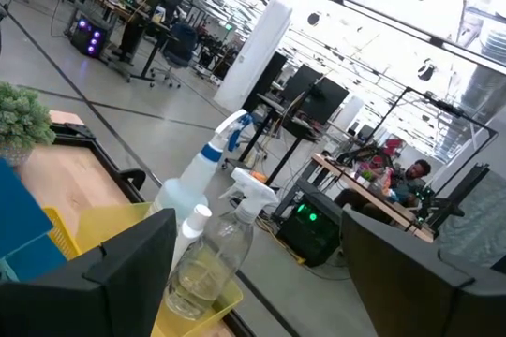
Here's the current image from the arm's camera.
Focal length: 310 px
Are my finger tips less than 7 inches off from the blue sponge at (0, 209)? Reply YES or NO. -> NO
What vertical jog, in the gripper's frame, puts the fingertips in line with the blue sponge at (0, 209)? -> down: 4.1 inches
